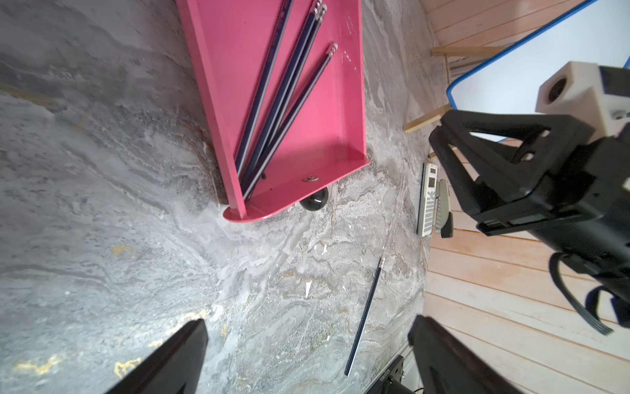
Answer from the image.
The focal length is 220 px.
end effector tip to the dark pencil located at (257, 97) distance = 15.7 cm
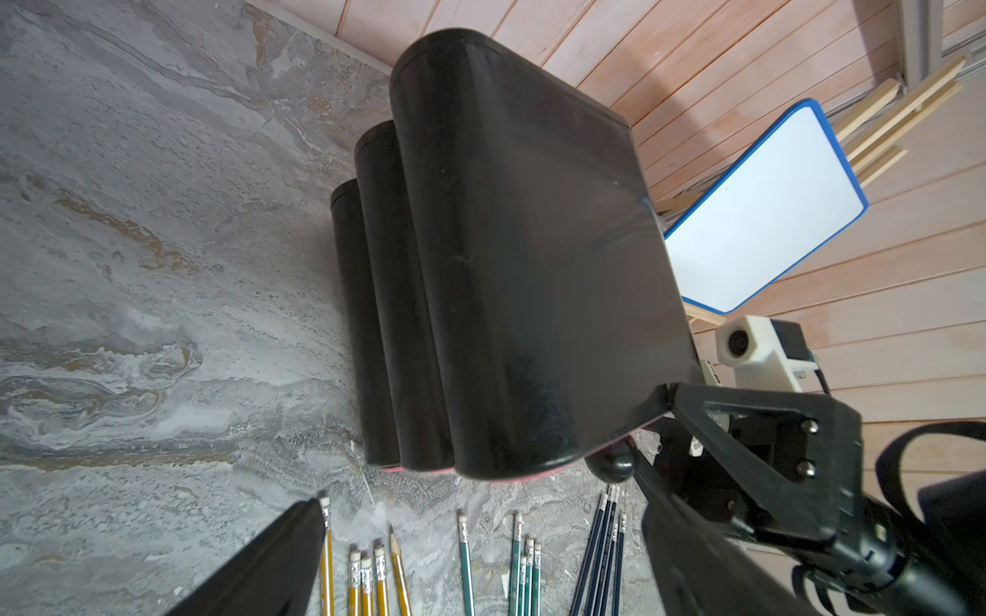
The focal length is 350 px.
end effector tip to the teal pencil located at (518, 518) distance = 26.9 cm
